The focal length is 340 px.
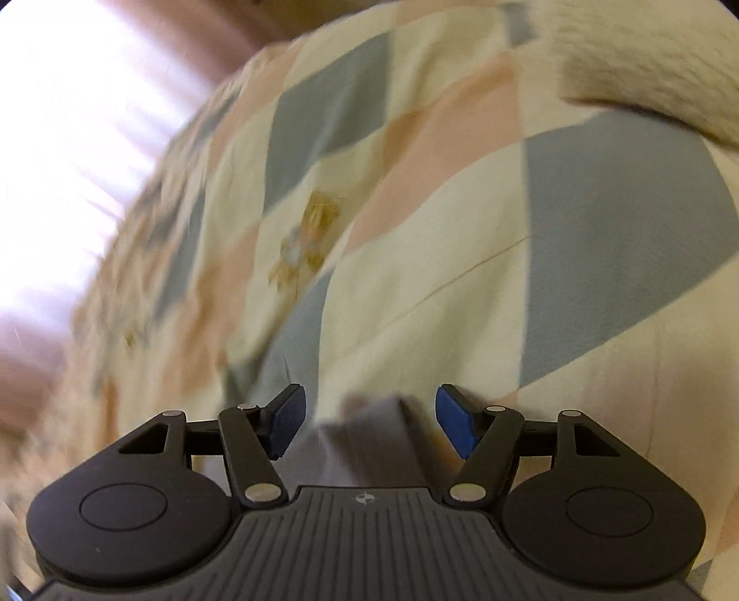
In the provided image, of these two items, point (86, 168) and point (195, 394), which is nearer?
point (195, 394)

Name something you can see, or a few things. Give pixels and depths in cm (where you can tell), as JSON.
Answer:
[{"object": "fluffy cream blanket", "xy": [647, 60]}, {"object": "cloth", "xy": [370, 435], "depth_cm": 14.6}]

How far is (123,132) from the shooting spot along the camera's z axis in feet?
3.601

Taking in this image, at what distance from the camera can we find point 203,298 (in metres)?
0.314

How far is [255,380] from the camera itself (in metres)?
0.238

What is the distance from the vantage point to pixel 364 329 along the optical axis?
192 mm

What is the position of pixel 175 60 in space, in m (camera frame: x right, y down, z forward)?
(-0.878, -1.167, 1.078)

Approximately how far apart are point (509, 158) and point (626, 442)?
0.504 feet

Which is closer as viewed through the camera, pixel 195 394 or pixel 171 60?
pixel 195 394

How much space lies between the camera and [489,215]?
6.45 inches

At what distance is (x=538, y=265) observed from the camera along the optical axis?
0.462ft

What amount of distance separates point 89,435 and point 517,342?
604 mm

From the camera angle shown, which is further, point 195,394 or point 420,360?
point 195,394

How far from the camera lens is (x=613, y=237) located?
123 millimetres

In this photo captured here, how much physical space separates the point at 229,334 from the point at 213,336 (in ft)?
0.081

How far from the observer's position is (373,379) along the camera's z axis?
0.585ft

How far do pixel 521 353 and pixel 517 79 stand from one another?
0.684ft

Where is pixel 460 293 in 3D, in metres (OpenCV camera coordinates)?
(0.045, -0.010, 0.162)
